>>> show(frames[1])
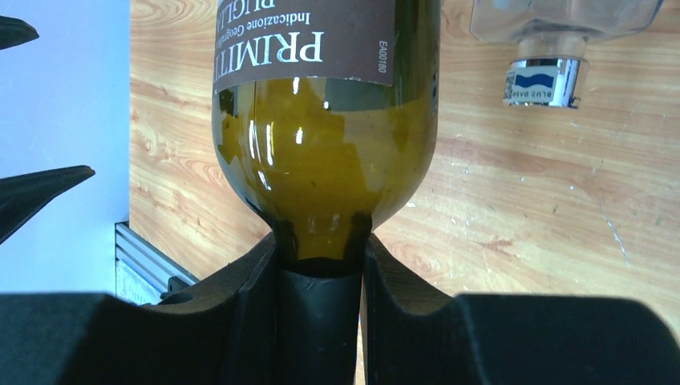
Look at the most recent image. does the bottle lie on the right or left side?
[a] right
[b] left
a
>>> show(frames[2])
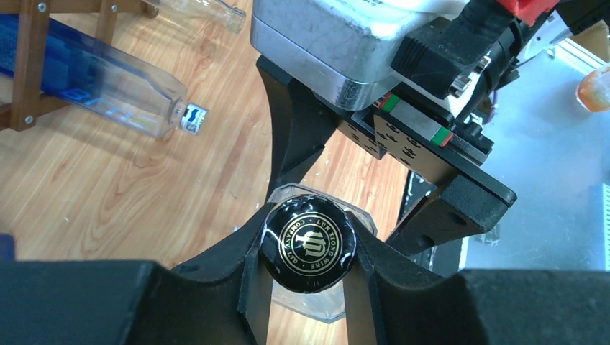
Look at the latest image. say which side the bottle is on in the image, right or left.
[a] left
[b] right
a
